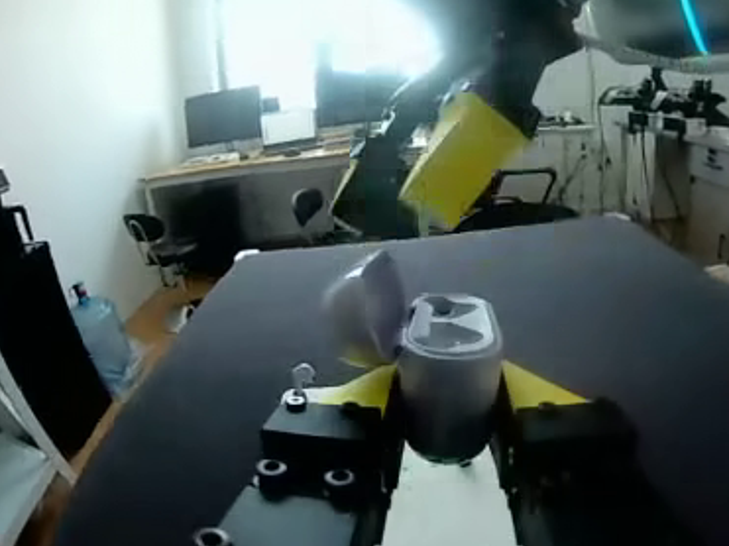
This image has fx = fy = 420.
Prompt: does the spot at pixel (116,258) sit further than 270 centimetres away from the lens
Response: no

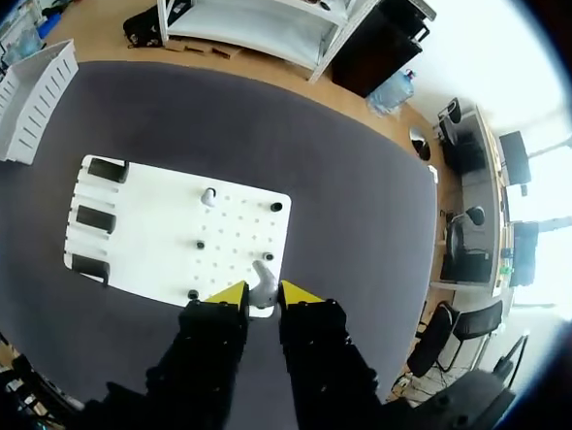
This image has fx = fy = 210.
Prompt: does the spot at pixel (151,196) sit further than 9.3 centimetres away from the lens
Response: yes

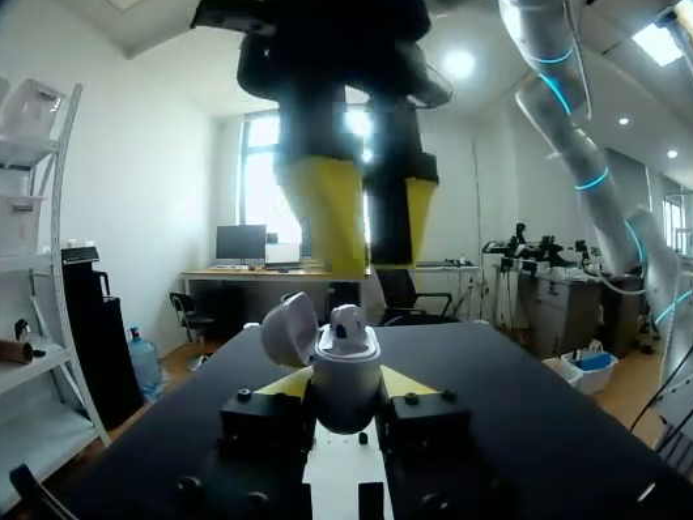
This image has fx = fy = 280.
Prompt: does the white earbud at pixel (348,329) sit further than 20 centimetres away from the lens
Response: no

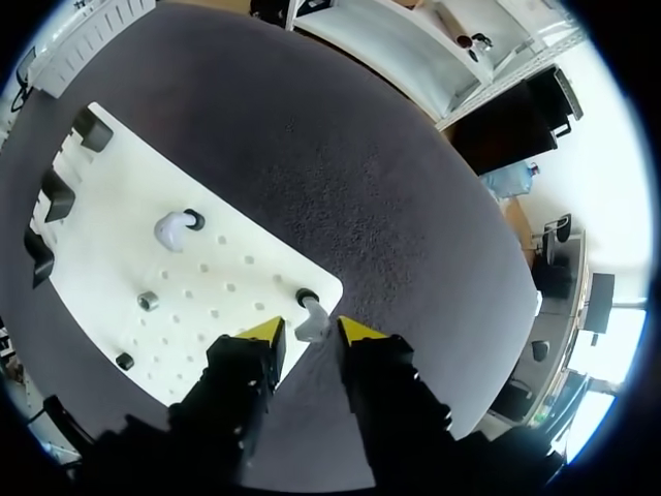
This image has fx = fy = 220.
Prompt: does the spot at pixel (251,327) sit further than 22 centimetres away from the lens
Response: no

